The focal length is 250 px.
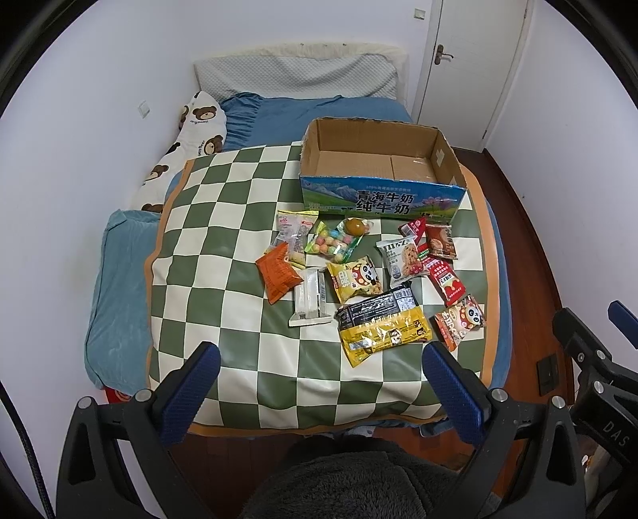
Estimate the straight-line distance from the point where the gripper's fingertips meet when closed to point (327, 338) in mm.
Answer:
242

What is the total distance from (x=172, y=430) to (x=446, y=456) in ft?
3.915

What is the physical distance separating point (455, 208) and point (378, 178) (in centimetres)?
15.3

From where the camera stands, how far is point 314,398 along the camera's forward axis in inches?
13.43

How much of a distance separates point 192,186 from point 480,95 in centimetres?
221.6

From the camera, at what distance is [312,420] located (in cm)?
35.3

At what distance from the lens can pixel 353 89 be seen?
1395 millimetres

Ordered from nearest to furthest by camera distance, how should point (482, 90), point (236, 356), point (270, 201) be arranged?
point (236, 356), point (270, 201), point (482, 90)

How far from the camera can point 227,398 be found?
1.083 feet

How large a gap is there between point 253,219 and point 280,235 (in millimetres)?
87

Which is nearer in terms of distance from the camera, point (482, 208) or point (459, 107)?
point (482, 208)

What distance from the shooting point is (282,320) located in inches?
14.79

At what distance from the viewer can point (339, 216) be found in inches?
17.41

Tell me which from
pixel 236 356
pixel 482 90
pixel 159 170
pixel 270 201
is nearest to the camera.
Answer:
pixel 236 356

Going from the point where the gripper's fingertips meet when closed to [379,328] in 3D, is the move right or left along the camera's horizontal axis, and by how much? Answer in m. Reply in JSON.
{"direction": "right", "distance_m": 0.081}

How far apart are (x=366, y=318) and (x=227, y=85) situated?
1856 mm

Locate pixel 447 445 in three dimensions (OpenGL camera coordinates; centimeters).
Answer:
(55.0, -78.1, -76.8)

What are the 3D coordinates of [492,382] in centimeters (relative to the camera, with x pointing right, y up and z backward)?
(33.9, -22.9, -36.7)

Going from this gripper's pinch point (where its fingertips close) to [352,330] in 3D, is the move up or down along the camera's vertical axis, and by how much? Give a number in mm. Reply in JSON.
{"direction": "down", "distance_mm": 55}

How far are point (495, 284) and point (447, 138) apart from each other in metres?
2.052

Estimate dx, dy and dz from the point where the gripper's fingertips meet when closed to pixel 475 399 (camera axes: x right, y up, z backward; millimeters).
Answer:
(60, -17, 57)

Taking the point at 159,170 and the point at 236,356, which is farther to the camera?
the point at 159,170

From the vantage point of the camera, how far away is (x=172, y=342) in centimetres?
35.8

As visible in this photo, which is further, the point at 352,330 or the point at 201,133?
the point at 201,133

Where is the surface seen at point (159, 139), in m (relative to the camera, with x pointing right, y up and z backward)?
(-0.921, 0.723, -1.007)

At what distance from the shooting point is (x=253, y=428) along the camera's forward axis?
13.52 inches

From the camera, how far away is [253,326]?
367 mm
